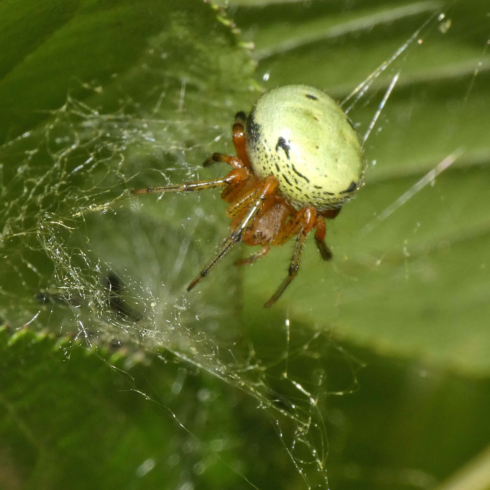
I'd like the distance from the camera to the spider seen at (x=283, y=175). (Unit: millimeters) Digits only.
37
